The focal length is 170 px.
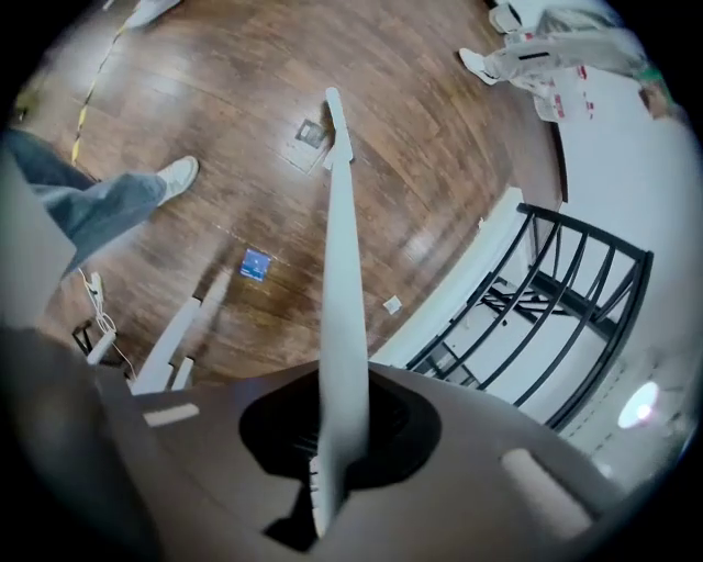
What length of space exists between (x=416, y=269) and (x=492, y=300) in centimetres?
399.3

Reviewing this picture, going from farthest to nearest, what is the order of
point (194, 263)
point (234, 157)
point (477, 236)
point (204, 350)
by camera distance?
point (477, 236)
point (204, 350)
point (194, 263)
point (234, 157)

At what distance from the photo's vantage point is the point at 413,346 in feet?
3.325

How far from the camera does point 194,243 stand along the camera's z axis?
1.694 feet

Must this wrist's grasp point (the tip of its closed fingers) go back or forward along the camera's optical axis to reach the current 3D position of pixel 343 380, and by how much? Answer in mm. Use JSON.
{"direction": "back", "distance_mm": 28}

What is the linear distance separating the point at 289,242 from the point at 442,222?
0.749 metres

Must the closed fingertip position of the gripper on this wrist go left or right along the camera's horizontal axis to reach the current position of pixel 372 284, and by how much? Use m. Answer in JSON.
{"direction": "right", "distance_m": 0.134}

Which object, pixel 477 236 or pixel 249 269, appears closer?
pixel 249 269

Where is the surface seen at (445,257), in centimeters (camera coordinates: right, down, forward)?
(57.3, -11.3, 88.8)

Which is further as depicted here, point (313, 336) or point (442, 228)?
point (313, 336)

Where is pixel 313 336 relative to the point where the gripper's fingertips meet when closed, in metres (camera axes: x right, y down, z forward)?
(-0.186, 0.286, 0.788)

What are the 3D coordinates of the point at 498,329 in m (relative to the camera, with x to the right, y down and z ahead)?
(3.953, 1.405, 3.361)

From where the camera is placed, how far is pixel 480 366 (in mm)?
3827

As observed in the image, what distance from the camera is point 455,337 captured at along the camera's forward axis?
4.438 metres

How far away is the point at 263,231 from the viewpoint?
582 millimetres

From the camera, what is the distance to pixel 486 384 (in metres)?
0.574

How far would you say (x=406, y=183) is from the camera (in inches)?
25.00

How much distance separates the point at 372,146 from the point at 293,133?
294mm

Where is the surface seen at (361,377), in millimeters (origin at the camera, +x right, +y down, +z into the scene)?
(8, 54, 81)

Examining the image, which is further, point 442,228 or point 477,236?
point 477,236

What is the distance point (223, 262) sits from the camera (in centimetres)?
58.8

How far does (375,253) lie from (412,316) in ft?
1.848

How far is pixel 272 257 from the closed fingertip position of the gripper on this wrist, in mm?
624

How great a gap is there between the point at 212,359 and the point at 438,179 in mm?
1590

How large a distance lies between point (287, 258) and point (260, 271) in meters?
0.127

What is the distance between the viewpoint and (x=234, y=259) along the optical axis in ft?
1.955

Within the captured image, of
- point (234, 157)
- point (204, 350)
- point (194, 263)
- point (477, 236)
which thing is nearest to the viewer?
point (234, 157)
